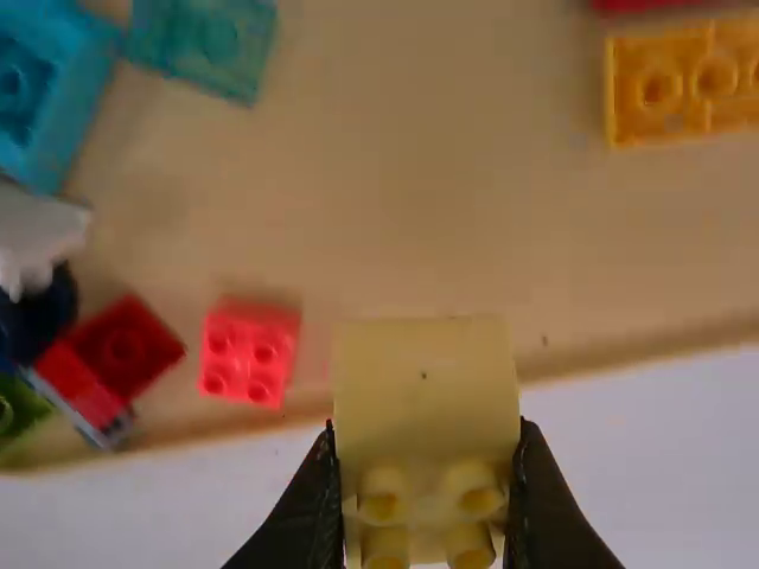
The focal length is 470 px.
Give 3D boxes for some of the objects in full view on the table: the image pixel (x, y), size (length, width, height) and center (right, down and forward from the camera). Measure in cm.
1. orange toy brick: [248, 350]; [3.3, 3.3, 2.1]; [-4.8, 2.5, 17.7] cm
2. red toy brick: [126, 346]; [3.4, 2.6, 1.6]; [-9.9, 2.4, 18.3] cm

